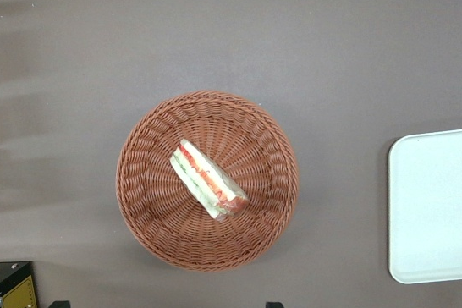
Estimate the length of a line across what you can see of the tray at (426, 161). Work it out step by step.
True span ≈ 26.4 cm
Opposite edges: (426, 134), (426, 281)
Span in pixels = 281 - 134 = 147 px
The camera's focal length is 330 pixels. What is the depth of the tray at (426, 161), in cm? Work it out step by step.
Depth = focal length × true span / span in pixels = 330 × 26.4 / 147 = 59.3 cm
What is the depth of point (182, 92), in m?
0.552
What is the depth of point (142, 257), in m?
0.617
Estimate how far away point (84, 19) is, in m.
0.538
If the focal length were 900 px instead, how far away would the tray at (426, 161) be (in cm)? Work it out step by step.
Depth = focal length × true span / span in pixels = 900 × 26.4 / 147 = 161.6 cm
